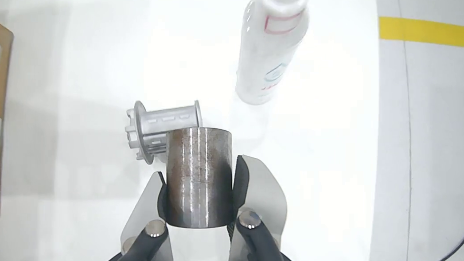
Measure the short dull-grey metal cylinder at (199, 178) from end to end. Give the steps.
Physical size ≈ 5.0 cm
Edges: (199, 127), (199, 227)
Size in pixels = 227 - 127 = 100 px
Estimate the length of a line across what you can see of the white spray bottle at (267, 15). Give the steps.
Physical size ≈ 3.6 cm
Edges: (244, 13), (308, 20)
Size in pixels = sqrt((308 - 244)^2 + (20 - 13)^2) = 64 px
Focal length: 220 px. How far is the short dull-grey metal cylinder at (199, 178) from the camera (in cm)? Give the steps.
Depth = focal length * physical size / size in pixels = 220 * 5.0 / 100 = 11.0 cm
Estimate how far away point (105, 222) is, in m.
0.230
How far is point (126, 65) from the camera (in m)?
0.235
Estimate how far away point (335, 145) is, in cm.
21.2
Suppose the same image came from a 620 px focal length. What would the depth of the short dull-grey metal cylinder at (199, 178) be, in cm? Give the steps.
Depth = focal length * physical size / size in pixels = 620 * 5.0 / 100 = 31.0 cm
